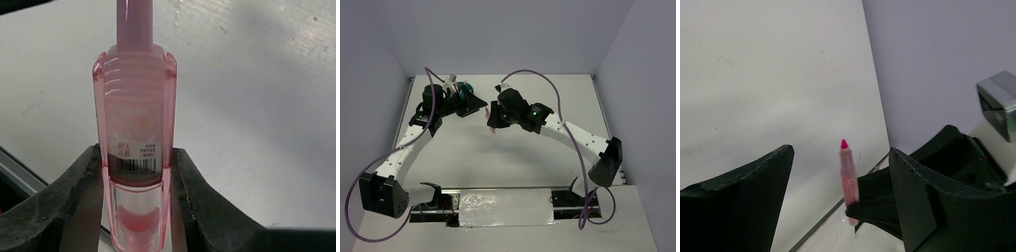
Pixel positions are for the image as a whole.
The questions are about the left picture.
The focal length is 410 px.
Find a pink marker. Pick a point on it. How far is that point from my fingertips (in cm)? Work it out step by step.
Where the fingertips would meet: pixel (136, 158), depth: about 14.9 cm
Pink marker: pixel (133, 141), depth: about 13.4 cm
Forward = object depth - fingertip depth = 13.4 - 14.9 = -1.5 cm
Right of the fingertips: about 0.0 cm
Down from the fingertips: about -0.7 cm
Distance = sqrt(forward^2 + right^2 + down^2) = sqrt((-1.5)^2 + 0.0^2 + (-0.7)^2) = 1.7 cm
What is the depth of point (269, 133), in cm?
35.5
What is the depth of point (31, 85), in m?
0.468
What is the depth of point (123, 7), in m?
0.120
